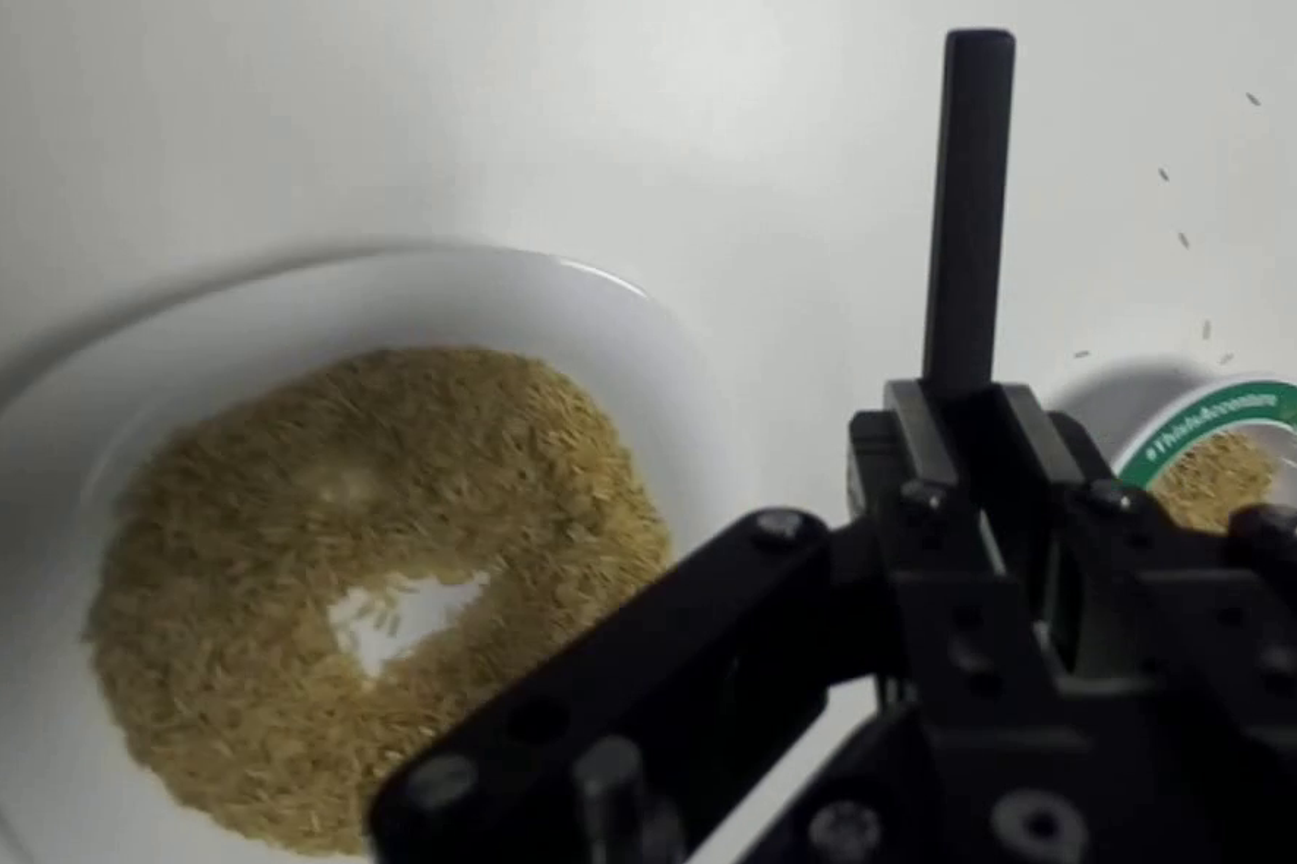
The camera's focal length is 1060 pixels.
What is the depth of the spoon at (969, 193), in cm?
15.8
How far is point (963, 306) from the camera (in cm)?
16.4
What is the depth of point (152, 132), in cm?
28.1
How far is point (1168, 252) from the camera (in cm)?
43.7
